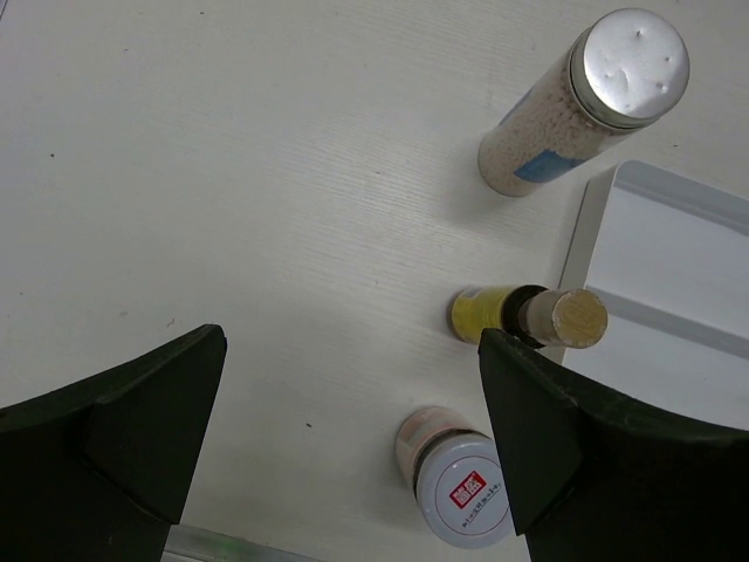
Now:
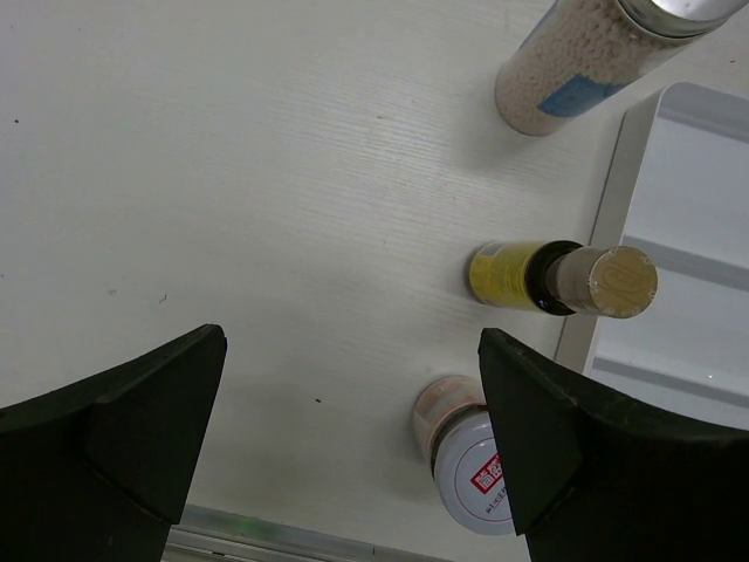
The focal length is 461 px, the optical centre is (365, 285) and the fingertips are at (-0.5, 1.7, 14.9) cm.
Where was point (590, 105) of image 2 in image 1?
[558, 174]
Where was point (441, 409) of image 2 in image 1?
[423, 433]
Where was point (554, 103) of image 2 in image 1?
[527, 171]
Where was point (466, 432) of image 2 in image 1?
[446, 451]
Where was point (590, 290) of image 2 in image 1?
[553, 325]
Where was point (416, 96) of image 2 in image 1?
[410, 156]
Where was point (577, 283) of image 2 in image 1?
[543, 319]
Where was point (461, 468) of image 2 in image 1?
[441, 485]
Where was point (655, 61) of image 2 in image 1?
[608, 144]
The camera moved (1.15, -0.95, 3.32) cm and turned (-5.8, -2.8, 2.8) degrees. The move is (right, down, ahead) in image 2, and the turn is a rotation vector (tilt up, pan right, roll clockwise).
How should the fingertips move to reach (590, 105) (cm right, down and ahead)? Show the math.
Same point in image 1: (558, 174)
Lens distortion: small
With the camera's turn undone = (558, 174) rotated by (5.8, 2.8, -2.8) degrees = (585, 110)
Parallax in x = 585 - 590 = -5 px, too small to triangulate
Depth: about 25.9 cm
Right of the camera: about 12.8 cm
Down from the camera: about -10.2 cm
Offset = (right, down, depth) - fingertips = (12.8, -10.2, 25.9) - (-0.5, 1.7, 14.9) = (13.3, -11.9, 11.0) cm
Would the fingertips close on that exact spot? no
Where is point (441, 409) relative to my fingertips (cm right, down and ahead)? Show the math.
Same point in image 1: (423, 433)
Lens distortion: small
With the camera's turn undone = (423, 433) rotated by (5.8, 2.8, -2.8) degrees = (450, 380)
Parallax in y = 380 - 409 = -29 px
Pixels from centre = 380 - 285 = 95 px
Depth = (focal length * move down - pixels from centre * move ahead) / parallax = (461 * (-0.95) - 95 * 3.32) / (-29) = (-437.95 - 315.4) / (-29) = -753.35 / (-29) = 26.0 cm
Right of the camera = (x - centre x) * depth / focal length = (441 - 365) * 26.0 / 461 = 4.3 cm
Down from the camera = (y - centre y) * depth / focal length = (409 - 285) * 26.0 / 461 = 7.0 cm
Offset = (right, down, depth) - fingertips = (4.3, 7.0, 26.0) - (-0.5, 1.7, 14.9) = (4.8, 5.3, 11.1) cm
Would the fingertips close on that exact spot? no
